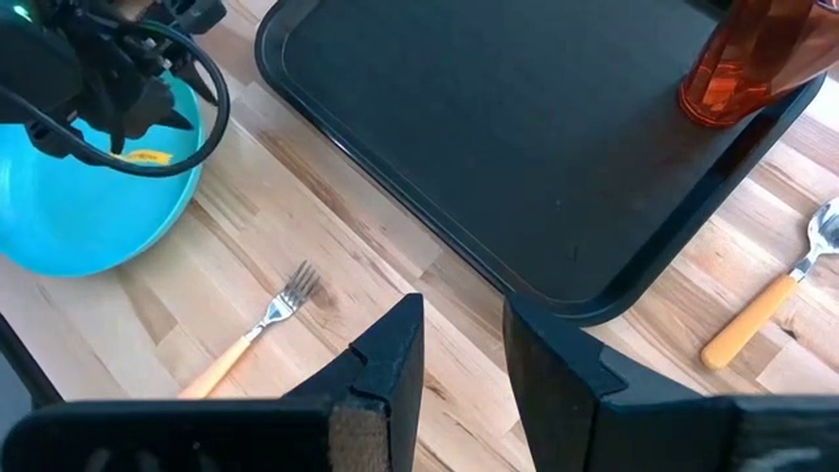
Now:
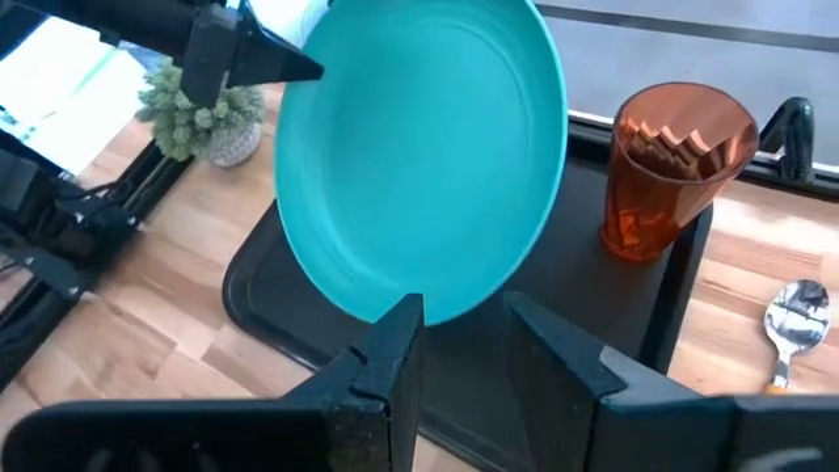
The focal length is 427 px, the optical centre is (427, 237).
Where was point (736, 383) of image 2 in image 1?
[752, 268]
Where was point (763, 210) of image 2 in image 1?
out of view
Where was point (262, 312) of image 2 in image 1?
[295, 77]
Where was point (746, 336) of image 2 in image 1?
[784, 227]
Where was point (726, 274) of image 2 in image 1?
[796, 164]
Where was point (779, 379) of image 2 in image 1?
[797, 272]
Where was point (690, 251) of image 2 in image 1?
[770, 128]
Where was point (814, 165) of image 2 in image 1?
out of view
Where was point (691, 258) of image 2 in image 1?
[767, 136]
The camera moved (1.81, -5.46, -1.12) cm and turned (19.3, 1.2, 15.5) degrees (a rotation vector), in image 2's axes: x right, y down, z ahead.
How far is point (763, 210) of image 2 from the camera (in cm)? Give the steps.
In image 1: out of view, so can't triangulate
Depth by eye ≈ 41.3 cm
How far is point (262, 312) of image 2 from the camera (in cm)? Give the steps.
In image 1: (295, 77)
Lens distortion: small
Without the rotation = (295, 77) rotated by (-19.3, -1.2, -15.5) degrees = (275, 265)
Parallax in y = 265 − 312 = -47 px
Pixels from centre = 265 − 237 = 28 px
Depth = (focal length × move down − pixels from centre × move ahead) ÷ parallax = (427 × (-5.46) − 28 × (-1.12)) ÷ (-47) = (-2331.42 − (-31.36)) ÷ (-47) = -2300.06 ÷ (-47) = 48.9 cm
